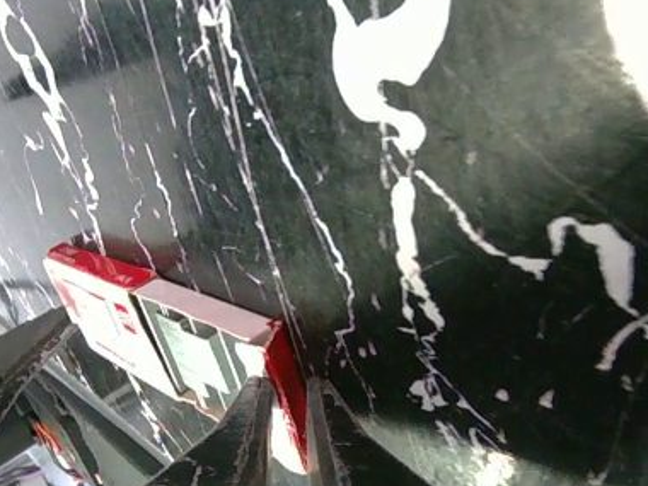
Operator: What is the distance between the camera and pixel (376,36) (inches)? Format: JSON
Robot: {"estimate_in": 3.5}
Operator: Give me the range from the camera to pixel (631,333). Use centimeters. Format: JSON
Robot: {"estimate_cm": 8.2}
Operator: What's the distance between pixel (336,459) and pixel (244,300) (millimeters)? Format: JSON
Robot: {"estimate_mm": 69}
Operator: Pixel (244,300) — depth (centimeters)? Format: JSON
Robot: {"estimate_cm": 15.5}
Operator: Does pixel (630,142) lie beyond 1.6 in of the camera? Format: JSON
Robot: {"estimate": true}
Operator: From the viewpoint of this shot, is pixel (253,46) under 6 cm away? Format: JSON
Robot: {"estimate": false}
